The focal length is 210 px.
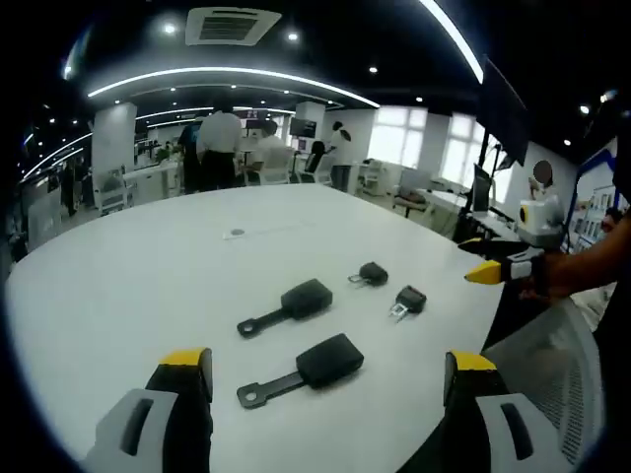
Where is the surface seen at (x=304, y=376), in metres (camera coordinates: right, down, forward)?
(-0.024, 0.145, 0.214)

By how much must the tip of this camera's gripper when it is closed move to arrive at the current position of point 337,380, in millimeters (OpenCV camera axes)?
(13, 101, 110)

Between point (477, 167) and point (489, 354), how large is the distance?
2.791 ft

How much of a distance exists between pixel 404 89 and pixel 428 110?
836mm

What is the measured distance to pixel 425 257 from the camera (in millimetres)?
564

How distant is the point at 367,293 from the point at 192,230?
0.499 metres

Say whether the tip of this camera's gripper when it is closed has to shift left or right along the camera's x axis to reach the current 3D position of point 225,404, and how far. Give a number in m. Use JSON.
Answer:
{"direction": "left", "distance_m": 0.116}

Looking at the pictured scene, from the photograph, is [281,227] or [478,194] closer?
[281,227]

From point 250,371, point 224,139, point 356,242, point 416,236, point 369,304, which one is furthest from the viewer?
point 224,139

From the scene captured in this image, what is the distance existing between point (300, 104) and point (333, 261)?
6884mm

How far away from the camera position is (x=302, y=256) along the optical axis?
0.476 metres

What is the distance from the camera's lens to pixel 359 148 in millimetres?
5568

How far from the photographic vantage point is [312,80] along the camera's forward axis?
12.363 ft

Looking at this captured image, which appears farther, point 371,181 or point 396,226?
point 371,181

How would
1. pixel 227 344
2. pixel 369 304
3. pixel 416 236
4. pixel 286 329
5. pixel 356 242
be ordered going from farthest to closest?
pixel 416 236
pixel 356 242
pixel 369 304
pixel 286 329
pixel 227 344

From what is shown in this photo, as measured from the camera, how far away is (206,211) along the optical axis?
0.652 metres

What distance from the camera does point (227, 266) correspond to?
0.399 m

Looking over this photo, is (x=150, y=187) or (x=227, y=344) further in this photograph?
(x=150, y=187)

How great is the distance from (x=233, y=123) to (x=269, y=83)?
3655 millimetres

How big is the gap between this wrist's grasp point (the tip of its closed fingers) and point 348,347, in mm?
139

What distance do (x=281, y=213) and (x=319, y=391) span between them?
0.603 metres

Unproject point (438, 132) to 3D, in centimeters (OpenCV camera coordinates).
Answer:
(274.3, -292.7, 388.2)

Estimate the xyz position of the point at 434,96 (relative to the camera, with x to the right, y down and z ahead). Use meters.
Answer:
(2.628, -3.783, 3.423)

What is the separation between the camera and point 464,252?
651 millimetres

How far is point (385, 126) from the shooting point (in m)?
4.864

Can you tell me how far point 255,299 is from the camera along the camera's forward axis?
1.093 feet

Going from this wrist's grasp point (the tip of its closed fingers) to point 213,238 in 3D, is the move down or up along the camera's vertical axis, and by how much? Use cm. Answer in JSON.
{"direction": "up", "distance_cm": 9.6}
